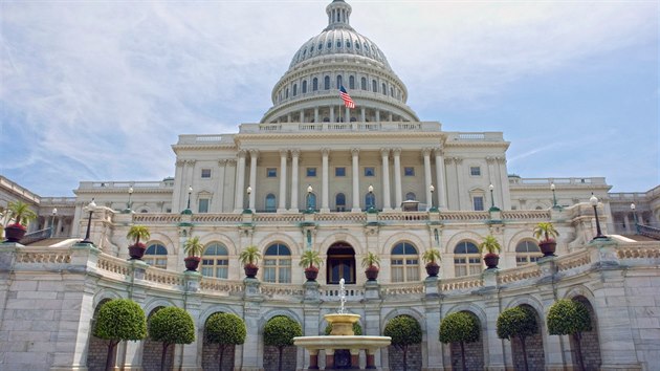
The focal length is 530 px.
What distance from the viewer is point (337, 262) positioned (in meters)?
46.2

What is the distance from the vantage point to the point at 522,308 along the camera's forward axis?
1153 inches

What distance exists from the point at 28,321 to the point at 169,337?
6843 millimetres

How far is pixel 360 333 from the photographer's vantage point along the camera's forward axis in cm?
3419

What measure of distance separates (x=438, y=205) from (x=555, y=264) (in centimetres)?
4912

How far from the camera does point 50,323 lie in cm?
2489

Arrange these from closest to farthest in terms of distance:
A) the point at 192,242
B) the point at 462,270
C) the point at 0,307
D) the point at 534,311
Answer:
1. the point at 0,307
2. the point at 534,311
3. the point at 192,242
4. the point at 462,270

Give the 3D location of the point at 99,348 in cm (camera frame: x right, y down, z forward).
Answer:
(-1238, 873, 2855)

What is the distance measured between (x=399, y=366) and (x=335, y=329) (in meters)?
10.4

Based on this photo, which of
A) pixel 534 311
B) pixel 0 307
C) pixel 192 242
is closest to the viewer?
pixel 0 307

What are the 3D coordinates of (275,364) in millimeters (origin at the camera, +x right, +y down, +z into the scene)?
(-3603, 11701, 34906)

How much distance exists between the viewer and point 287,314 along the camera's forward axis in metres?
35.3

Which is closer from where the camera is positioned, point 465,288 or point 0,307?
point 0,307

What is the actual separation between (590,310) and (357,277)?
809 inches

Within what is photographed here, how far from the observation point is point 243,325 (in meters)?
32.1

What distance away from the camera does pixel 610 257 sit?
2469cm

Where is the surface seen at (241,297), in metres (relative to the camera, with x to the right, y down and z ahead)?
(-5.75, 7.25, 34.62)

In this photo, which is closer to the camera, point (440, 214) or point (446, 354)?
point (446, 354)

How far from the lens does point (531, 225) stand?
149 feet

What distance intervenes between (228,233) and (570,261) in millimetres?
27919

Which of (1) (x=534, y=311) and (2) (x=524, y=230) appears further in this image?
(2) (x=524, y=230)

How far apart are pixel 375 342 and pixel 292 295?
1293 centimetres

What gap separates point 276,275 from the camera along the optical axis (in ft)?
146
